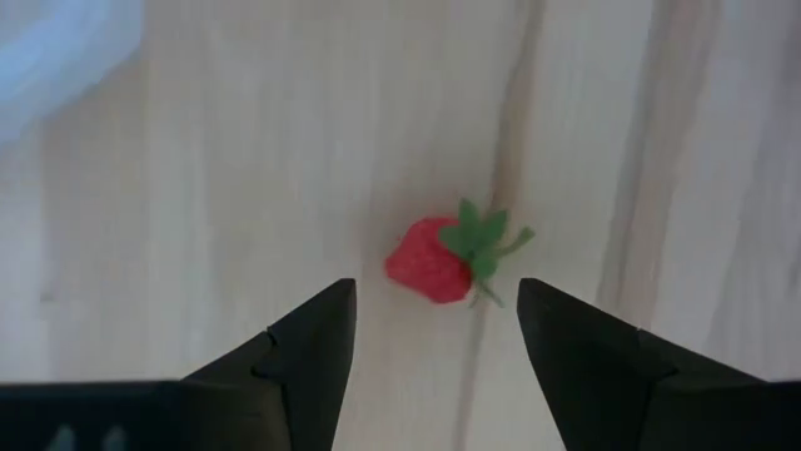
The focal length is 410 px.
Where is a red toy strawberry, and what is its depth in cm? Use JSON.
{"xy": [446, 256], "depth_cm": 14.9}
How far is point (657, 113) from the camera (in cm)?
14.7
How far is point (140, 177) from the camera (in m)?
0.166
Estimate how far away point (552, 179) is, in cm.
15.4
